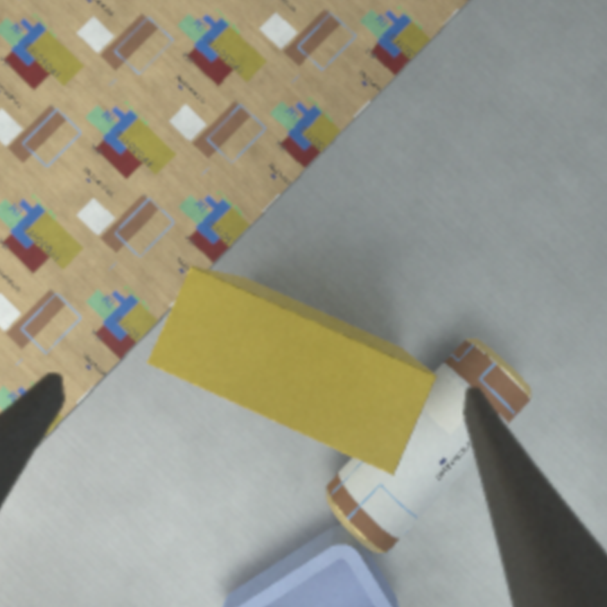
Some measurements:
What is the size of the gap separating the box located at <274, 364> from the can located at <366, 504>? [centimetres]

Approx. 0.6 cm

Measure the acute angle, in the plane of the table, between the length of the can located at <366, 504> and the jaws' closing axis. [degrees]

Approx. 48 deg

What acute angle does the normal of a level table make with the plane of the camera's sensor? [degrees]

Approx. 87 deg

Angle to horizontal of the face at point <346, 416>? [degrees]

Approx. 0 deg

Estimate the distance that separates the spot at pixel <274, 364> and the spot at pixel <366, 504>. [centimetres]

Approx. 14.7 cm

